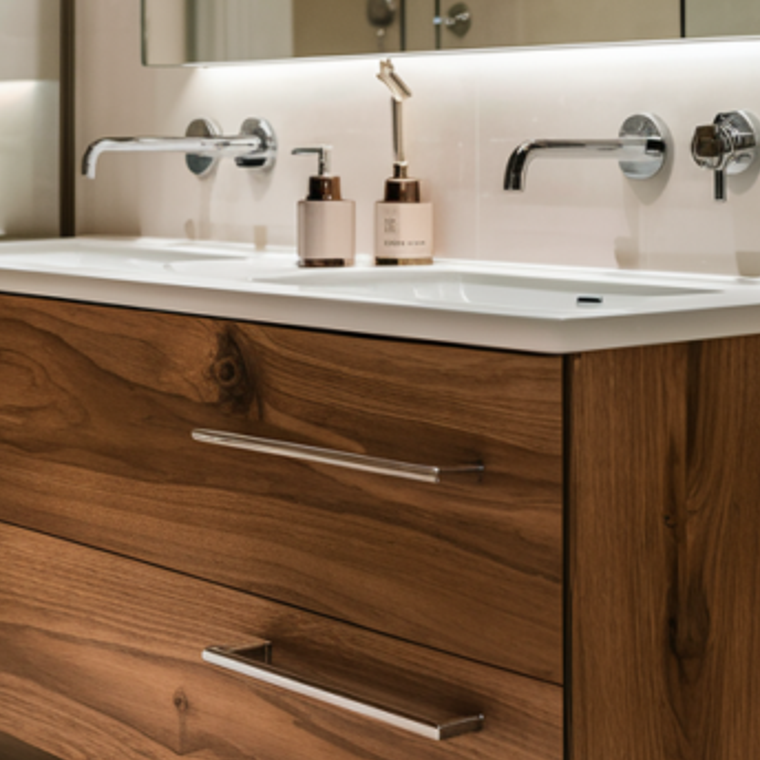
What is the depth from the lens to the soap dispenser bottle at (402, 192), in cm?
209.4
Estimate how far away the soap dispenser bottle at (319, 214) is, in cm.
211.7
